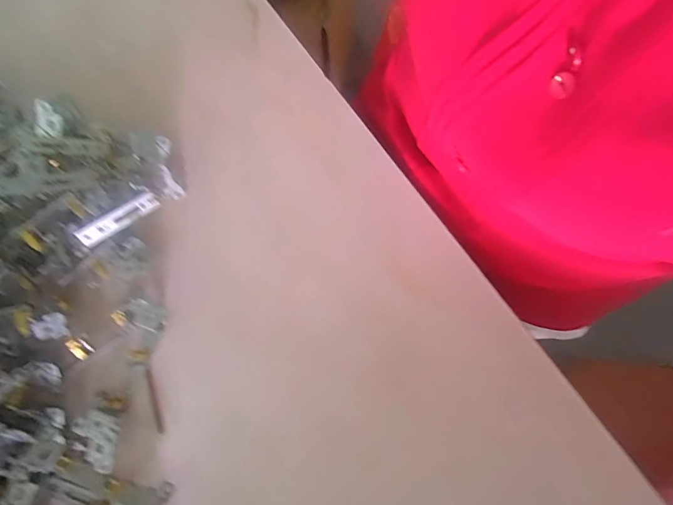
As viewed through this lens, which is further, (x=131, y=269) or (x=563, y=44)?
(x=131, y=269)

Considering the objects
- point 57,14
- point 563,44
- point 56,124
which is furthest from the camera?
point 57,14

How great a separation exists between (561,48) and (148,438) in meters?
0.374

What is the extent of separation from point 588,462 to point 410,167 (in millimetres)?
372

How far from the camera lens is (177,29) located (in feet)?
1.893

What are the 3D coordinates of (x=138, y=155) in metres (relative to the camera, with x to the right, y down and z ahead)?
(-0.164, -0.081, 0.321)

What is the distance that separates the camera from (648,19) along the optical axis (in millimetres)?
159

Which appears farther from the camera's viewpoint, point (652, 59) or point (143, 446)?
point (143, 446)

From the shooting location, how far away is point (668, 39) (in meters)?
0.156

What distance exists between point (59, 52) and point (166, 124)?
298 mm

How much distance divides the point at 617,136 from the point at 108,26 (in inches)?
24.49

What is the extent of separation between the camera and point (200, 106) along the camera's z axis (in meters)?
0.368

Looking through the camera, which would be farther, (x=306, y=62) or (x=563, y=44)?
(x=306, y=62)

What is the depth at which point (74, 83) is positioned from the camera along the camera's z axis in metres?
0.399

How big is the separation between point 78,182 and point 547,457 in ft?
1.804

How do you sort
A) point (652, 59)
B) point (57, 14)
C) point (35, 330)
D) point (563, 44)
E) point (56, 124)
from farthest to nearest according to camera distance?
point (57, 14), point (56, 124), point (35, 330), point (563, 44), point (652, 59)

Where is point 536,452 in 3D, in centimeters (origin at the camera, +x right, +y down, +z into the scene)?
(23.4, 23.4, 45.2)

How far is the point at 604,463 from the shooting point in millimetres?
423

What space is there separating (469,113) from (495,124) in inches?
0.65

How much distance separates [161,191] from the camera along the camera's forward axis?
0.343 metres

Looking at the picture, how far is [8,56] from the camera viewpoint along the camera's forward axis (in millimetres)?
485

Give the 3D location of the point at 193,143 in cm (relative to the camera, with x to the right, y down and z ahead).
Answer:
(-13.4, -10.1, 36.1)

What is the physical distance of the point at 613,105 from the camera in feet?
0.569
